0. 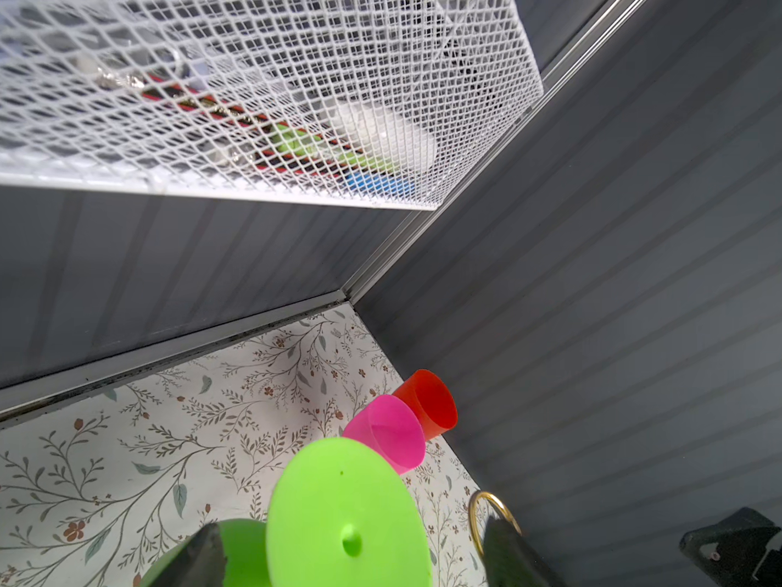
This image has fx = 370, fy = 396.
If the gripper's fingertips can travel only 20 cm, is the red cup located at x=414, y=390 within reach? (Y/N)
N
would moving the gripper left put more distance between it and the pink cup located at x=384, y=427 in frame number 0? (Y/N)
Y
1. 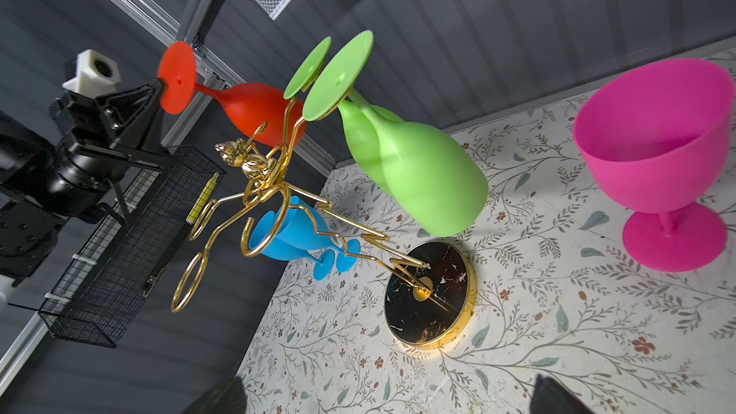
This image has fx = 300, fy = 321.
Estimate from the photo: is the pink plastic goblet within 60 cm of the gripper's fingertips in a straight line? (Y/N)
Y
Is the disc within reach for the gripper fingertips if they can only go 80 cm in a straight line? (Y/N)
Y
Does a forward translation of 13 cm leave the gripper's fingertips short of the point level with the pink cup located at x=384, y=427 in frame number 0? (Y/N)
Y
